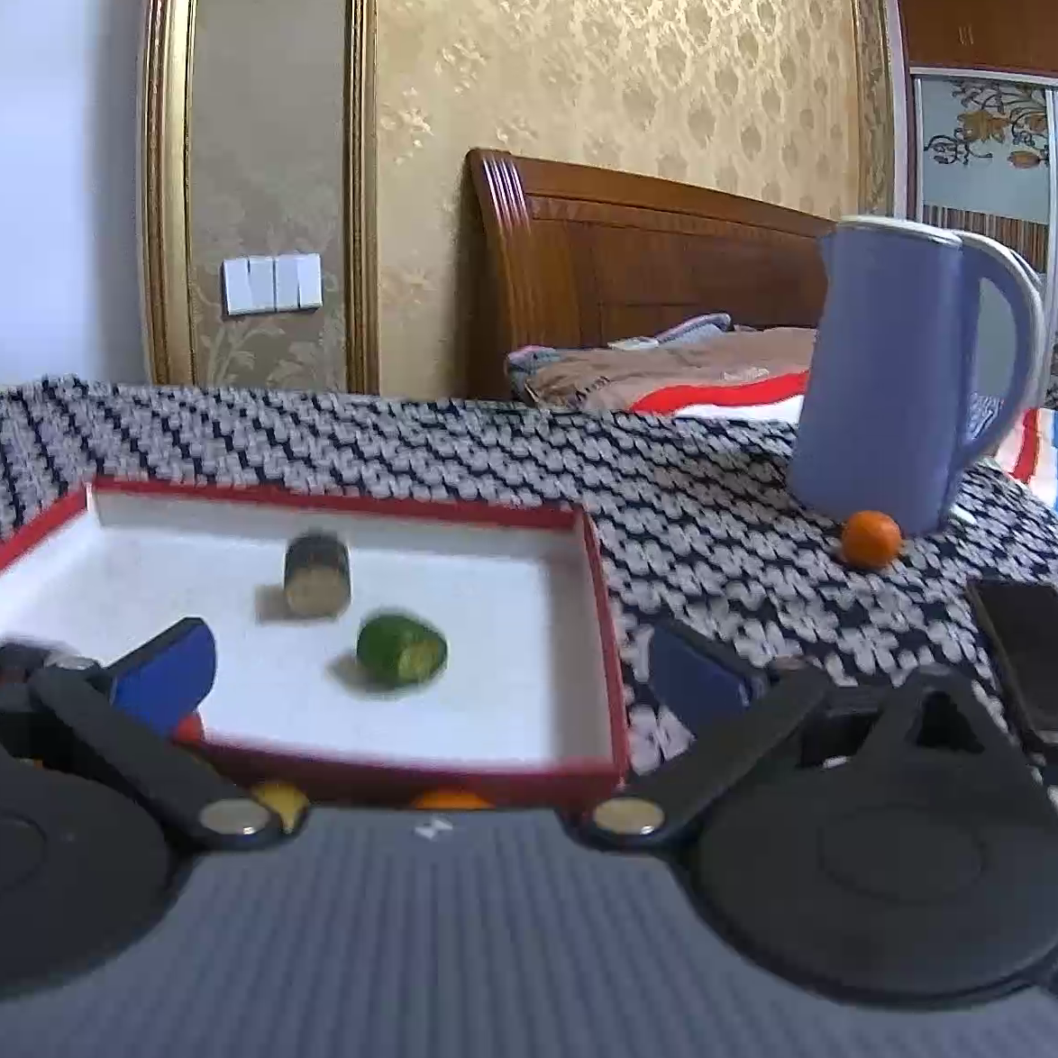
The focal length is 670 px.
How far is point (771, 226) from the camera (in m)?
1.785
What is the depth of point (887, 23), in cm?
203.5
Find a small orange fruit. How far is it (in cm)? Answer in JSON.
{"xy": [869, 540], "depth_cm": 36.7}
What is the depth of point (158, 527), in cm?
40.5
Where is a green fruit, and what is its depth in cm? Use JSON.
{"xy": [403, 652], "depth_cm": 27.3}
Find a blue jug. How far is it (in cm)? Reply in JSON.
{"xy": [893, 378], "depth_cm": 40.5}
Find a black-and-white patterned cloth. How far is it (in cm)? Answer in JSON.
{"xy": [362, 450], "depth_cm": 57.4}
